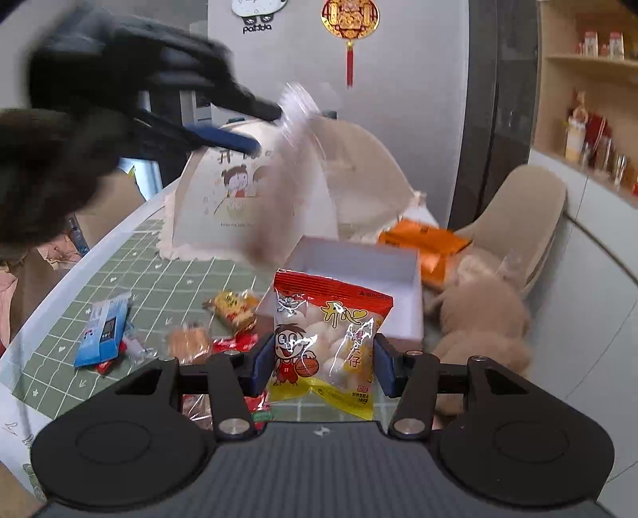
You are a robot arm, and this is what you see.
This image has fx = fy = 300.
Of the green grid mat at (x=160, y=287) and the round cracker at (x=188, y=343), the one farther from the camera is the green grid mat.
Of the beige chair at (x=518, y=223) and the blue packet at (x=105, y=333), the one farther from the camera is the beige chair.
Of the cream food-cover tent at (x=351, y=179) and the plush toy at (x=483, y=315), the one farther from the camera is the cream food-cover tent.
